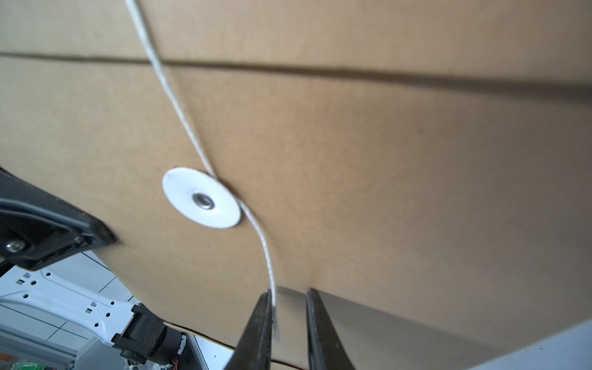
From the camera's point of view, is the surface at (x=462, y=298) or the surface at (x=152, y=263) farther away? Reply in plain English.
The more distant is the surface at (x=152, y=263).

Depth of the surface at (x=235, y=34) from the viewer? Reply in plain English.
The surface at (x=235, y=34) sits about 4.0 centimetres away.

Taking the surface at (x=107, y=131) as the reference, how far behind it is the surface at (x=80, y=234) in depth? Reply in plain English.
Something like 4.8 centimetres.

